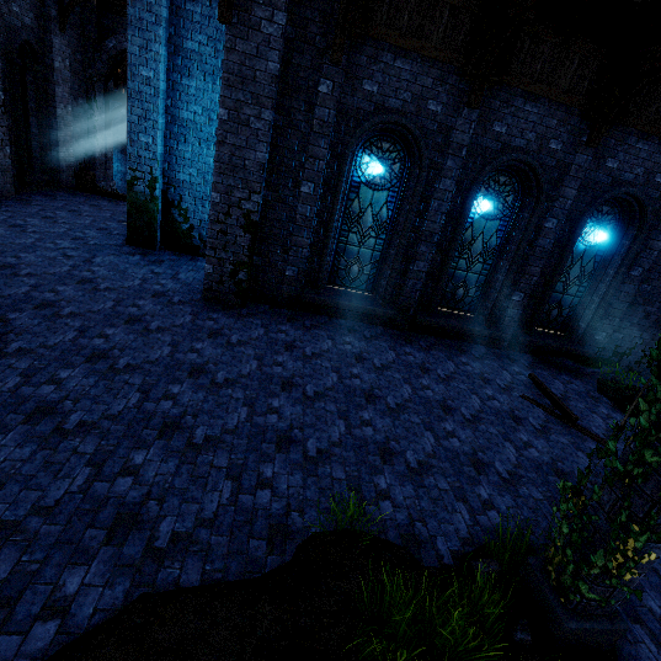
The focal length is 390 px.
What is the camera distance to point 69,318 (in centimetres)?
734

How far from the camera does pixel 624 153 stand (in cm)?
910

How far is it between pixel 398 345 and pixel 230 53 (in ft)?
22.1

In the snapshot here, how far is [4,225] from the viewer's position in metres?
11.1

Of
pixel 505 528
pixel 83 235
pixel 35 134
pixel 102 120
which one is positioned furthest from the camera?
pixel 102 120

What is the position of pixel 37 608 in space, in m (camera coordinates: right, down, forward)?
(-2.27, 2.17, 3.09)

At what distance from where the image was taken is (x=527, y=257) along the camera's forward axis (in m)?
9.98

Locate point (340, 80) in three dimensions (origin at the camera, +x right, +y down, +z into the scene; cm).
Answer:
(23, -500, 820)

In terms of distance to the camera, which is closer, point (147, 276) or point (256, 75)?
point (256, 75)

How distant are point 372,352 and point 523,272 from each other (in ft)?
15.5

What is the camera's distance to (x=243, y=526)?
4107 mm

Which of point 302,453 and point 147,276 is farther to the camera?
point 147,276

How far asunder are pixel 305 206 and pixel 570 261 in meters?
7.30

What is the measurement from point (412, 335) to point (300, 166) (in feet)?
16.2

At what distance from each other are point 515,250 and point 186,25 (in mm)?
9816

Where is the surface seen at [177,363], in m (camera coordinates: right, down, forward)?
(-2.53, 0.58, 6.72)

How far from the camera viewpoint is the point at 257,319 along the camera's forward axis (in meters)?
9.13

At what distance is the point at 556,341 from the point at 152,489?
1065 cm

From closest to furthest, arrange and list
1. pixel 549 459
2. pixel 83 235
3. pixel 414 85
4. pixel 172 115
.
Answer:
1. pixel 549 459
2. pixel 414 85
3. pixel 172 115
4. pixel 83 235

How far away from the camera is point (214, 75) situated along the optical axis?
35.0ft

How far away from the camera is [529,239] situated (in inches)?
385

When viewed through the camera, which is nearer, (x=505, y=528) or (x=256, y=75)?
(x=505, y=528)

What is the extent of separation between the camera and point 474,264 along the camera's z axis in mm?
10374
